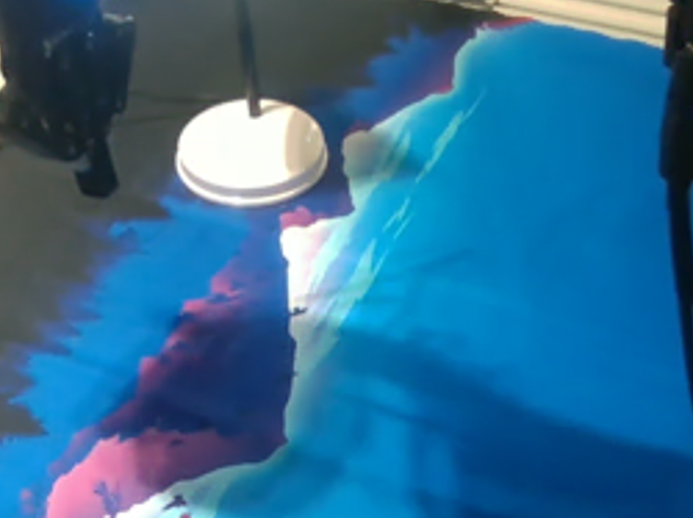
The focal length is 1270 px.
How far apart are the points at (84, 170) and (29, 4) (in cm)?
12.5
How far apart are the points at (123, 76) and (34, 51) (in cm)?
8.4
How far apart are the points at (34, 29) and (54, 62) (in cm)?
3.3
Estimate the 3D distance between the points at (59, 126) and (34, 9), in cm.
9.9
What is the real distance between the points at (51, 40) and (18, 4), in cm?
4.0
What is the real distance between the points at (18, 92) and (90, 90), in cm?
5.8
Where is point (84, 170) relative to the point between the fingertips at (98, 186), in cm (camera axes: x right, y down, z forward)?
-0.5, -0.5, -2.8
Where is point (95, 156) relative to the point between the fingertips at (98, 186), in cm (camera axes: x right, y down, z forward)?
0.2, -1.4, -2.9
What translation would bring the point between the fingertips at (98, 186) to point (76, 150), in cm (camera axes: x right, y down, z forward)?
-0.9, -1.5, -4.1
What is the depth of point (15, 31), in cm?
72.6
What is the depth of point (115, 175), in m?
0.835
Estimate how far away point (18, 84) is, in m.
0.747
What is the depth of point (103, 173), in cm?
83.6
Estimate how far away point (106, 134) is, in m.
0.815
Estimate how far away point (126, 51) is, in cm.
80.9
